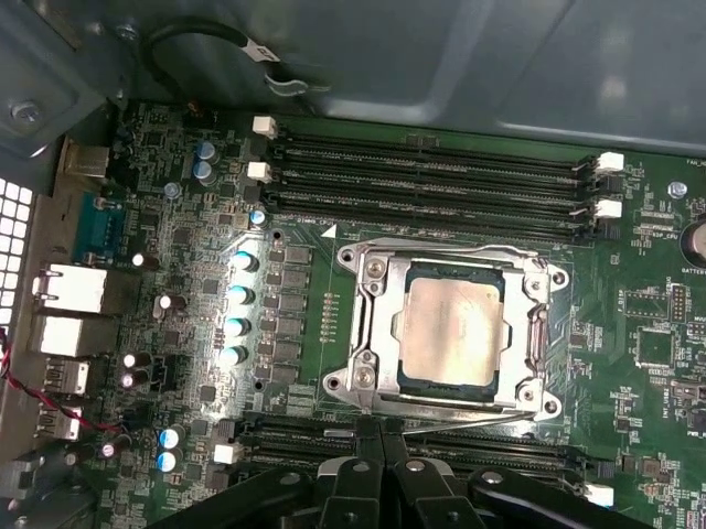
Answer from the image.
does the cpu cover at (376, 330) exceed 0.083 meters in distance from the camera Yes.
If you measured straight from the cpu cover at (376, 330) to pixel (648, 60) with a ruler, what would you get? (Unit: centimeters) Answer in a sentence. The distance of the cpu cover at (376, 330) from pixel (648, 60) is about 13.4 centimeters.
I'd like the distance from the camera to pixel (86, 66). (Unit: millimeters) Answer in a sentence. Relative to the camera, pixel (86, 66) sits at a depth of 140 millimeters.
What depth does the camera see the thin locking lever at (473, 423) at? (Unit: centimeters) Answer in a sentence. The camera sees the thin locking lever at (473, 423) at a depth of 18.5 centimeters.
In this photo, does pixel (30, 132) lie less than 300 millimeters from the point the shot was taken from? Yes.
